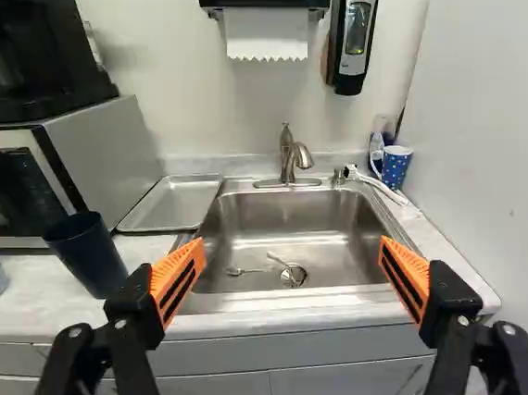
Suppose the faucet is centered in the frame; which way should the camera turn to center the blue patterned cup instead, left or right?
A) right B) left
A) right
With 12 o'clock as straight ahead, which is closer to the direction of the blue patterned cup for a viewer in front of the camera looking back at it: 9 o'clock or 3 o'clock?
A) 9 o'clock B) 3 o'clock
A) 9 o'clock
